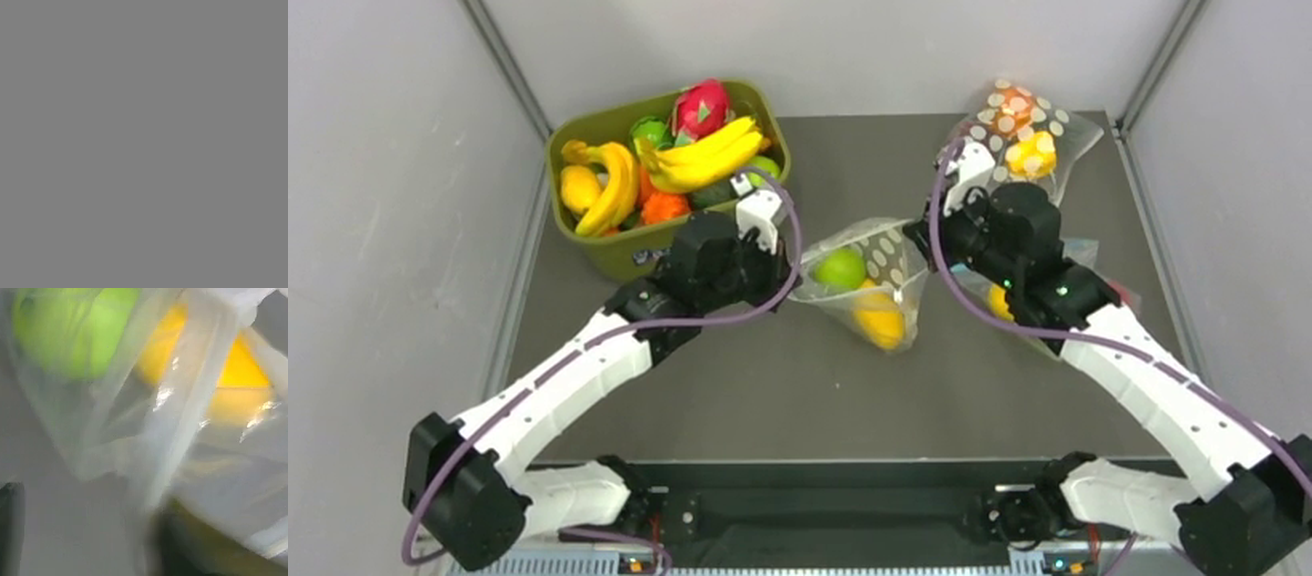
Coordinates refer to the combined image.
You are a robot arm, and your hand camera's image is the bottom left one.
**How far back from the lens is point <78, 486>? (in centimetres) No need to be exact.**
Approx. 31 centimetres

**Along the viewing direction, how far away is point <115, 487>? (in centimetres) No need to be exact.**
Approx. 32 centimetres

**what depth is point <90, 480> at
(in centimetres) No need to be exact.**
Approx. 31 centimetres

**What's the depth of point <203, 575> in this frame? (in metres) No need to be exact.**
Approx. 0.08 metres

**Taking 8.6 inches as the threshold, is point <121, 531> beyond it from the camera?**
Yes

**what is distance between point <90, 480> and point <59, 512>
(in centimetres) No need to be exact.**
Approx. 3 centimetres

